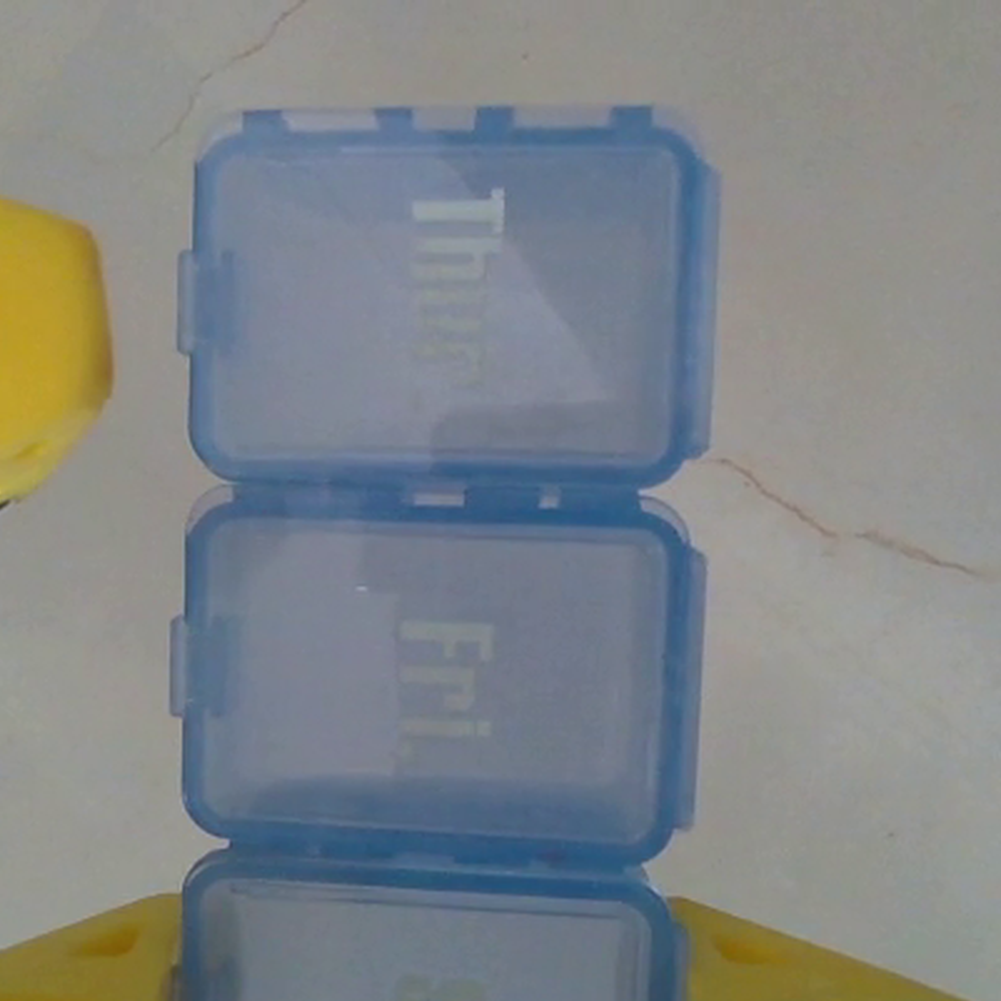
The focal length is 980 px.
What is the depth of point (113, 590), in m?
0.308
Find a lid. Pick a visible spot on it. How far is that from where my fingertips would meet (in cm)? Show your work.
Where the fingertips would meet: at (431, 949), depth ≈ 9.4 cm
Lid: at (430, 293), depth ≈ 7.5 cm
Forward = object depth - fingertip depth = 7.5 - 9.4 = -1.9 cm
Right of the fingertips ≈ 0.0 cm
Down from the fingertips ≈ -5.7 cm
Total distance = √(forward² + right² + down²) = √((-1.9)² + 0.0² + (-5.7)²) = 6.0 cm
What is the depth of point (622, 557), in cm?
7.4
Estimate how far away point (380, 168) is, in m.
0.075
